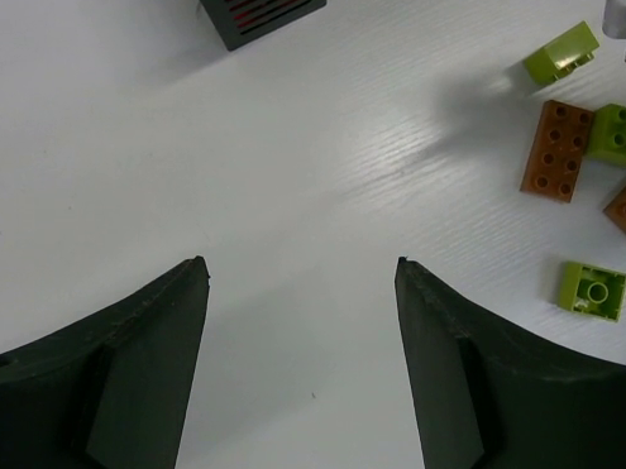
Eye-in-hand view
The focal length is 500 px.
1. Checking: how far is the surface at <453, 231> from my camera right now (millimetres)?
334
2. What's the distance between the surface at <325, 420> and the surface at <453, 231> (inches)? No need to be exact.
6
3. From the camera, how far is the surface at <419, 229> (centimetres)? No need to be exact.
33
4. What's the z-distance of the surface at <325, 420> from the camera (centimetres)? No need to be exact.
34
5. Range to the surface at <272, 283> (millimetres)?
337
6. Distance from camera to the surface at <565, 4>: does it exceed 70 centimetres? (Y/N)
N
